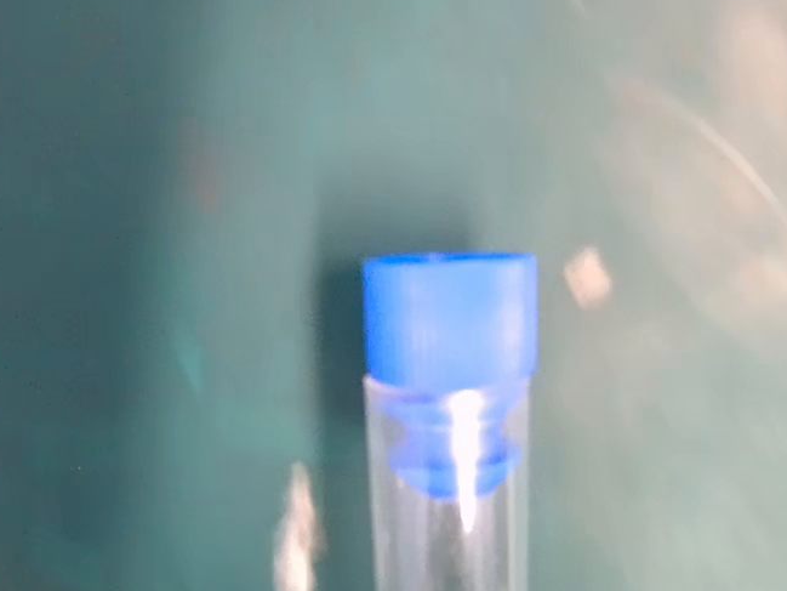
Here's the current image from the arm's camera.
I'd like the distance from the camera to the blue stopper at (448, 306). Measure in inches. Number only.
3.2
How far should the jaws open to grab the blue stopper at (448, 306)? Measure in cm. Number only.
1.8
